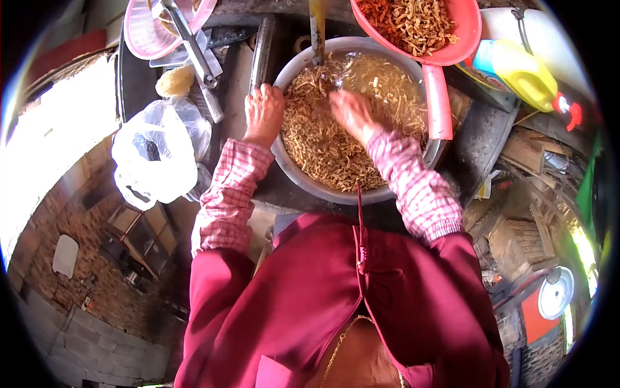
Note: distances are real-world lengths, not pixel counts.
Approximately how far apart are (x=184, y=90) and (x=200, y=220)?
345 mm

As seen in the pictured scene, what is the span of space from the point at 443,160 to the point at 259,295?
609mm

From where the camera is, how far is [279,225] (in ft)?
1.77

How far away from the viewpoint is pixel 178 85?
35.9 cm

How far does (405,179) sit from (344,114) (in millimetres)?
172

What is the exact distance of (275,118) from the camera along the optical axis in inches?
13.28

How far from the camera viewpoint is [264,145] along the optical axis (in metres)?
0.35

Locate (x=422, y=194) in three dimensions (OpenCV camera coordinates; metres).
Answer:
(0.184, -0.007, 0.268)

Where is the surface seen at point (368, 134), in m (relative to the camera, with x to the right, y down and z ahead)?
(0.125, -0.123, 0.352)

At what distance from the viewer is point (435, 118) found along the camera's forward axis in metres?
0.21

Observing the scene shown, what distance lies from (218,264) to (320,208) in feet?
1.11

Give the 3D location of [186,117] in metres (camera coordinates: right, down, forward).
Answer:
(-0.290, -0.205, 0.409)

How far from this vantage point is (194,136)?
1.400ft

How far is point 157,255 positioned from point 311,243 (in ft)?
6.19

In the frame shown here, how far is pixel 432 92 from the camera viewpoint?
0.20 m

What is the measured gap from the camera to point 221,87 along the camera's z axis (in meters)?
0.42

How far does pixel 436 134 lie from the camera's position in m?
0.21
